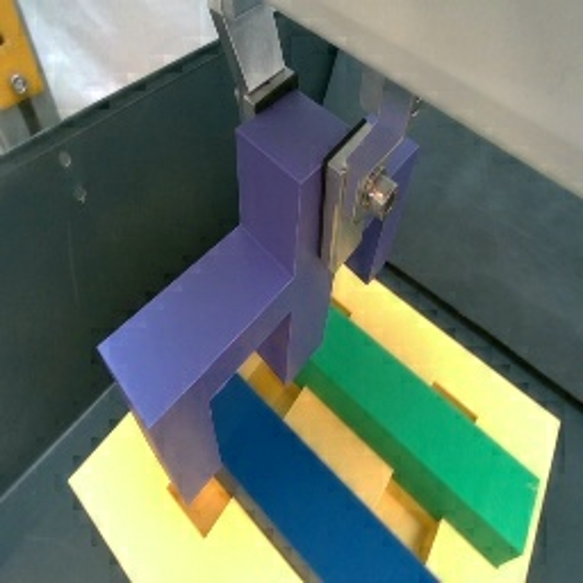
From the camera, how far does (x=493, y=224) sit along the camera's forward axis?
13.01 inches

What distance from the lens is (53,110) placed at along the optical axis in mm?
264

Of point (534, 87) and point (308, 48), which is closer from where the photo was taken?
point (534, 87)

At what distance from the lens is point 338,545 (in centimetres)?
17.5

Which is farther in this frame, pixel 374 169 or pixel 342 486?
pixel 342 486

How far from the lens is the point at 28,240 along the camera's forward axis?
0.225 m

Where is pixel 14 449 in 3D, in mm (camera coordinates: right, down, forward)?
(-191, 84, 249)

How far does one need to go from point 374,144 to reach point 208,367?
0.241 ft

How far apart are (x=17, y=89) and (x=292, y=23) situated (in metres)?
0.228

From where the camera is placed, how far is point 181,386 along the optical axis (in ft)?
0.351

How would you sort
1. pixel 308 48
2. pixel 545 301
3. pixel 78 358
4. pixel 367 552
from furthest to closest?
pixel 308 48
pixel 545 301
pixel 78 358
pixel 367 552

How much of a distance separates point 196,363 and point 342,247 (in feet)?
0.201

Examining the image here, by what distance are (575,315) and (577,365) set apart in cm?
3.3

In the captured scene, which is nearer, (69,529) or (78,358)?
(69,529)

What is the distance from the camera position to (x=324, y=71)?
392 mm

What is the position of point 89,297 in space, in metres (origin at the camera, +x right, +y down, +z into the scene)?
(-0.148, 0.003, 0.267)

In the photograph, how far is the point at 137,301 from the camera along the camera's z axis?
11.86 inches

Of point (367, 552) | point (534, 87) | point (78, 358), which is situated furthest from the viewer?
point (78, 358)

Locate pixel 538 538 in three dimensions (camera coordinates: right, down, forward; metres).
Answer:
(0.186, 0.137, 0.259)

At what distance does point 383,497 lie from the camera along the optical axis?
0.786 feet

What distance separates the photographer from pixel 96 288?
270mm

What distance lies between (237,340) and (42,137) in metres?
0.192

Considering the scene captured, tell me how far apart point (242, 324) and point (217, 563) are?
12.8 centimetres
